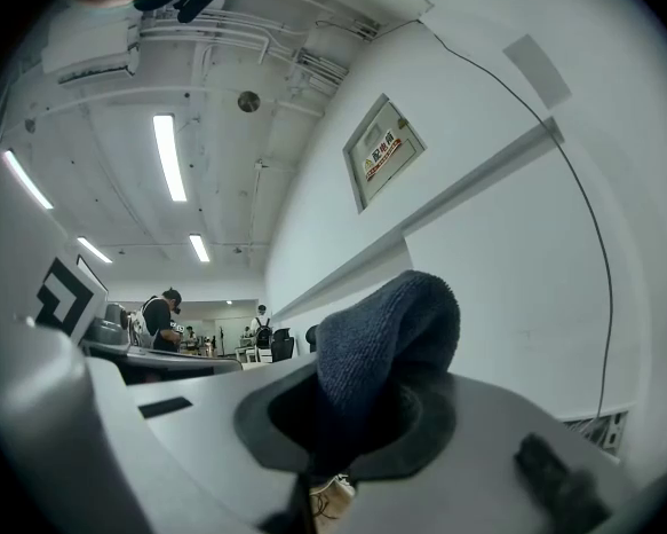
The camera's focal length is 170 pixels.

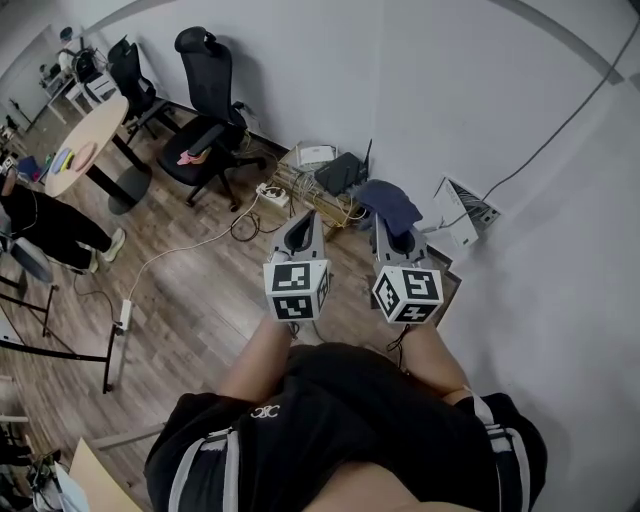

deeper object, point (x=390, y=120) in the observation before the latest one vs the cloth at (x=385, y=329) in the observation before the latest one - Point (x=390, y=120) in the observation before the latest one
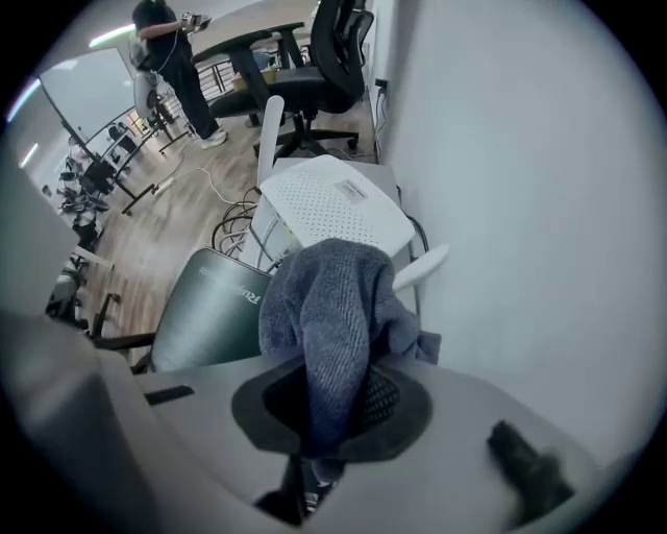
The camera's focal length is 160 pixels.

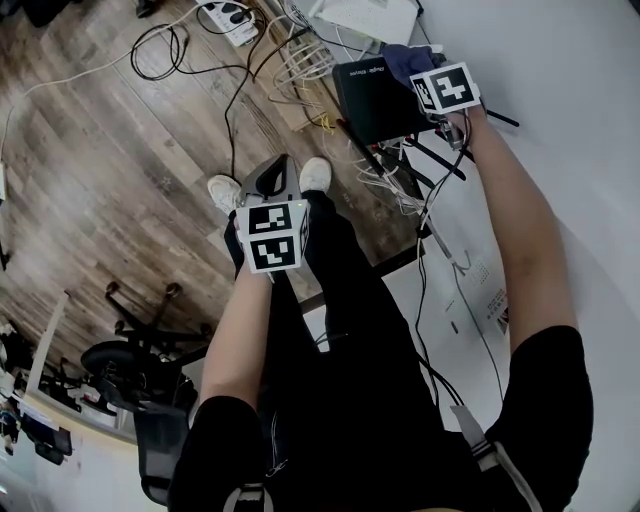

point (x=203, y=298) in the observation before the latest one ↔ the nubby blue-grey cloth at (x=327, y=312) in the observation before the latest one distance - 12.4cm
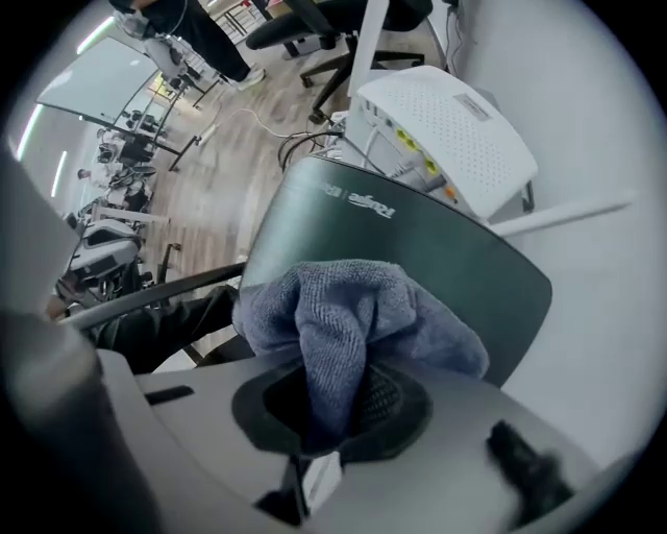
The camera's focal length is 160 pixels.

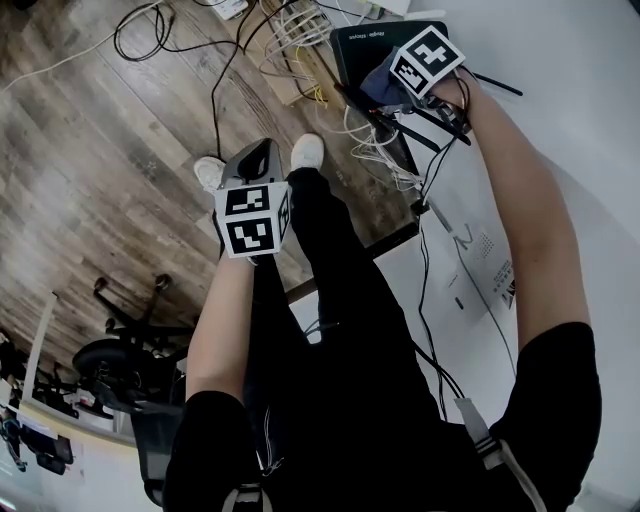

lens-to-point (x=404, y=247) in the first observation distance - 83.2cm
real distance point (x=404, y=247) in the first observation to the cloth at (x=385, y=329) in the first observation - 84.5cm
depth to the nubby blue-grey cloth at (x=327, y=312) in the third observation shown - 7.1cm
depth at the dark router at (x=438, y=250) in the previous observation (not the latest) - 9.0cm
